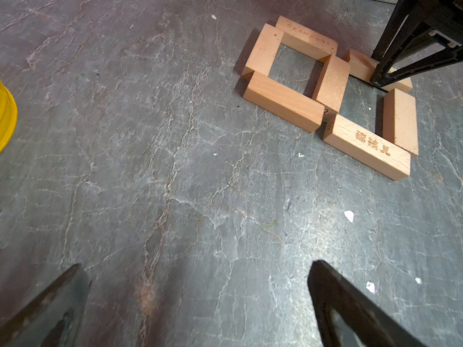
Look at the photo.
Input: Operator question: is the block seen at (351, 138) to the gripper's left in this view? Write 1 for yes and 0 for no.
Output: 0
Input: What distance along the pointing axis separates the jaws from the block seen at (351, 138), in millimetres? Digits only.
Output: 130
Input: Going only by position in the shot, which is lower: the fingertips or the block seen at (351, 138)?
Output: the fingertips
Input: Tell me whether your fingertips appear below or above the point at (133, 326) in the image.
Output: above
